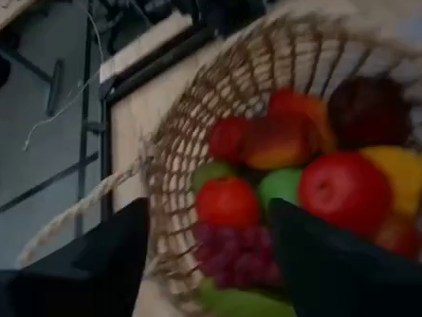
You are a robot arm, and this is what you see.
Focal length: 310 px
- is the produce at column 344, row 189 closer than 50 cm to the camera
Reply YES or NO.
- YES
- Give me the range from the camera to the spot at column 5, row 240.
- ~246.0 cm
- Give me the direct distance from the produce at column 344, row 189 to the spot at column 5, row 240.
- ~295.2 cm
